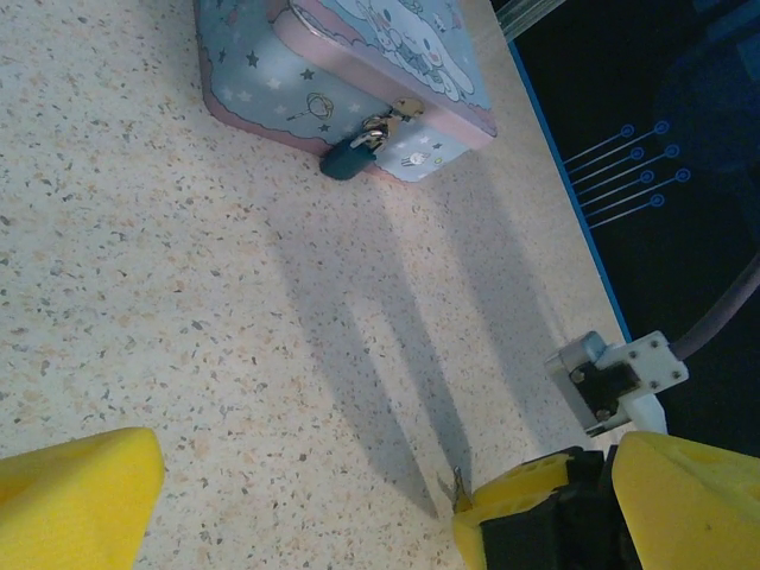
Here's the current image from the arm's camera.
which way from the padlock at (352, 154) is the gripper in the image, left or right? right
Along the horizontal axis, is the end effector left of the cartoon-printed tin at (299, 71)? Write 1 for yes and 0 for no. 0
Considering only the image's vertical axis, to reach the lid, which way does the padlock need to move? up
